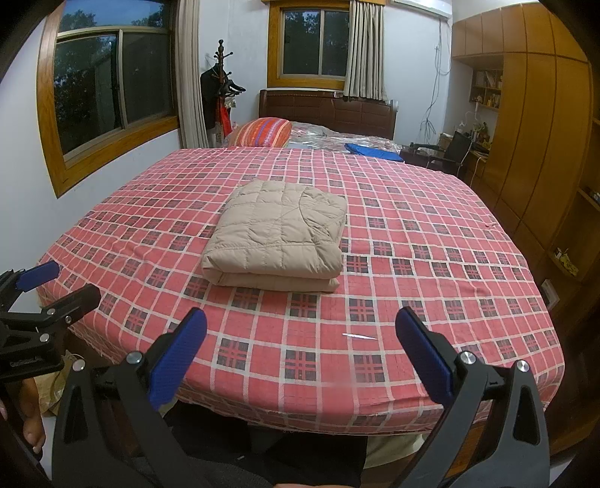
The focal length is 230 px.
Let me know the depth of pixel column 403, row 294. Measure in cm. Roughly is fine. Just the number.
37
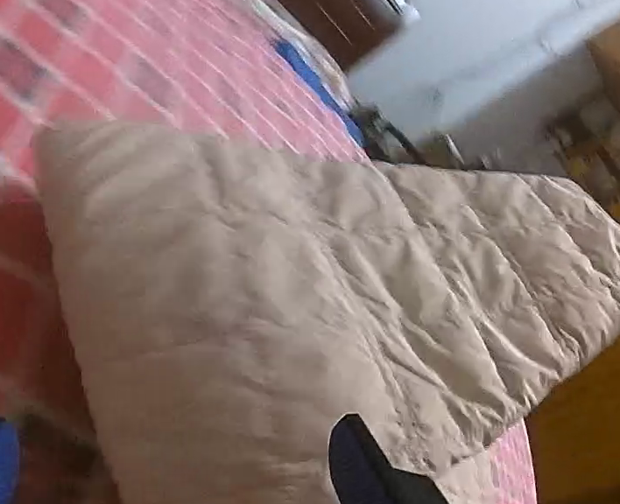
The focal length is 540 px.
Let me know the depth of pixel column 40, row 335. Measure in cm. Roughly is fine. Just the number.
20
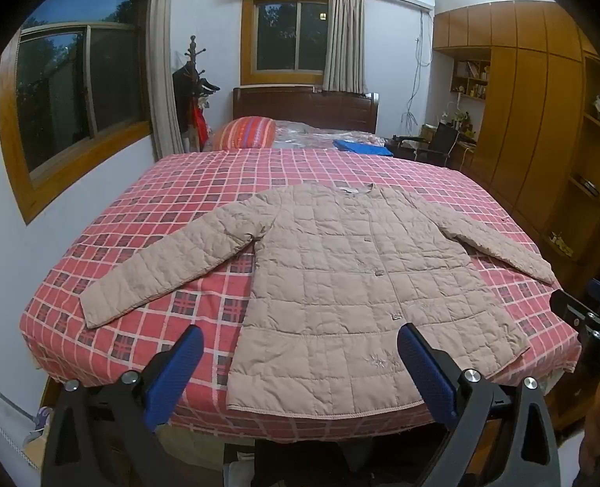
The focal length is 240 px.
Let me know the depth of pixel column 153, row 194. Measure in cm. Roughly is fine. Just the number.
66
